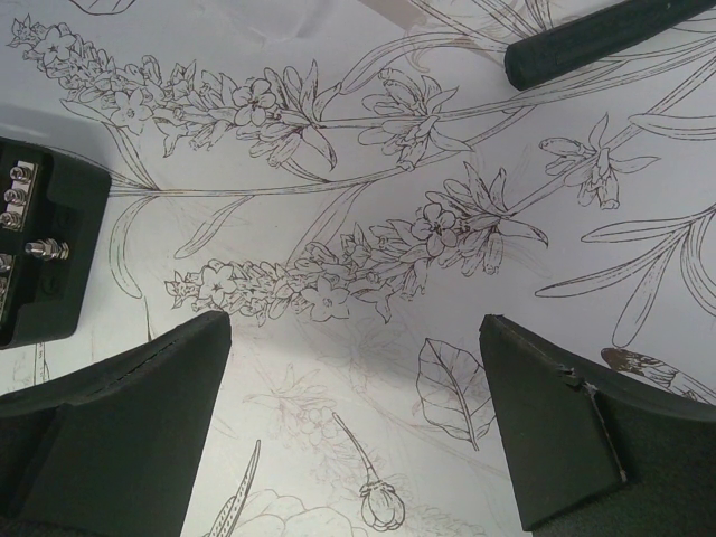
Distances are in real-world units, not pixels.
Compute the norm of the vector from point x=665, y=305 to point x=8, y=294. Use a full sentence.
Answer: The actual distance between point x=665, y=305 and point x=8, y=294 is close to 27.1 cm.
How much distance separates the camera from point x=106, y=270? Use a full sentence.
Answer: From the viewpoint of this photo, point x=106, y=270 is 20.8 cm away.
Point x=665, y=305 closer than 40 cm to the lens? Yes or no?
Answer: Yes.
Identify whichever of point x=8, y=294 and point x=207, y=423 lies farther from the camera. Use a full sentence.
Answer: Between point x=207, y=423 and point x=8, y=294, the one that lies farther from the camera is point x=8, y=294.
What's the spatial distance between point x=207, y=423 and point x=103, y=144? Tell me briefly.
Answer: The straight-line distance between point x=207, y=423 and point x=103, y=144 is 15.5 cm.
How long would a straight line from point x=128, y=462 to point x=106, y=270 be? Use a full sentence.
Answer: Point x=106, y=270 lies at a distance from point x=128, y=462 of about 15.0 cm.
